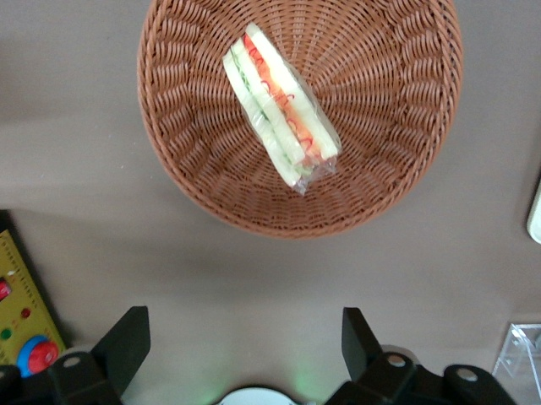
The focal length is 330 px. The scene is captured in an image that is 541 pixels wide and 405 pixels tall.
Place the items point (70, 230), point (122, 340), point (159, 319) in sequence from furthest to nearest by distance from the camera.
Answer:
point (159, 319) > point (70, 230) > point (122, 340)

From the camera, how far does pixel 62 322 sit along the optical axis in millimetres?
522

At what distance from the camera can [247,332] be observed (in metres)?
0.517

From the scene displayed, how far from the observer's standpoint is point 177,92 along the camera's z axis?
1.073ft

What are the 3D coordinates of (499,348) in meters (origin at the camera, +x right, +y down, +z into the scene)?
(0.355, 0.223, 0.512)

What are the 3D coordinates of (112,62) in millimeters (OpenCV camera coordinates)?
(-167, -151, 341)

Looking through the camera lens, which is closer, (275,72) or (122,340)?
(122,340)

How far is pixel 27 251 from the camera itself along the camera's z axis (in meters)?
0.458

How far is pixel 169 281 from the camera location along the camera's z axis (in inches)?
18.68

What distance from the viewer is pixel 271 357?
54.1cm

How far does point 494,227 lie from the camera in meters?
0.414

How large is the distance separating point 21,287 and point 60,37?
32.7 centimetres

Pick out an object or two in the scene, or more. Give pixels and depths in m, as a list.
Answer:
- basket [204,170]: 0.360 m
- sandwich [278,114]: 0.261 m

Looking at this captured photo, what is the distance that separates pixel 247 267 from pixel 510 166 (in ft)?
1.134

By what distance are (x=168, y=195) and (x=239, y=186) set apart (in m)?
0.097

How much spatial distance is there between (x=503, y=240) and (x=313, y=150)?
0.330 metres

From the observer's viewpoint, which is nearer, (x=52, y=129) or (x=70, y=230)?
(x=52, y=129)

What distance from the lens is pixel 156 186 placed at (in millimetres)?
404
